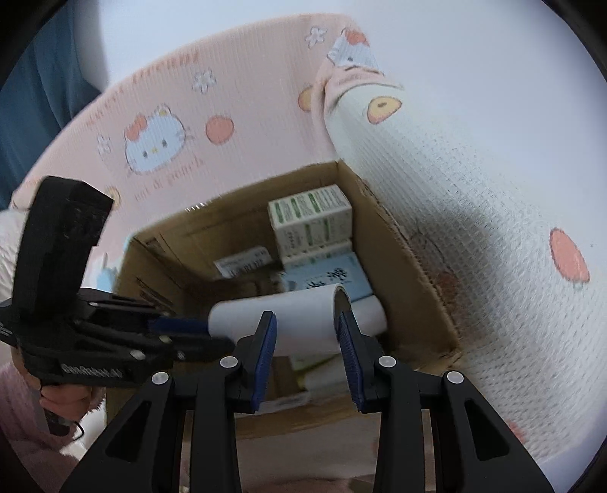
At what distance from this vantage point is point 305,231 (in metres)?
0.25

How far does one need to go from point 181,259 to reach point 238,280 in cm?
9.2

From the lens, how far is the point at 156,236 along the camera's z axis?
0.845ft

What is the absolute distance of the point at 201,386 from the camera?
60 millimetres

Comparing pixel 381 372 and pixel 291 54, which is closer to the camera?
pixel 381 372

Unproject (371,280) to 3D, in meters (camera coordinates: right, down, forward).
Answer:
(0.075, 0.028, 0.245)

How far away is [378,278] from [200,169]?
1.376 ft

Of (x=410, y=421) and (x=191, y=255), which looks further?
(x=191, y=255)

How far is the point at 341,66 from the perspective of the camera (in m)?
0.26

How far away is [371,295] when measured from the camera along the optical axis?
241mm

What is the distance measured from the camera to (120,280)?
206 millimetres

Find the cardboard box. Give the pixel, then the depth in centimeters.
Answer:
[410, 266], 16.8 centimeters

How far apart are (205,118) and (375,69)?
12.70 inches

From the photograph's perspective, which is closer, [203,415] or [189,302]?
[203,415]

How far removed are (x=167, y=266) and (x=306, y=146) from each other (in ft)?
0.93

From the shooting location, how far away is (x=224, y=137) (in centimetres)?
39.1

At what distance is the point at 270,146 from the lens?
0.38m

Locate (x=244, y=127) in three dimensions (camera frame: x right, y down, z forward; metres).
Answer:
(-0.105, -0.232, 0.371)
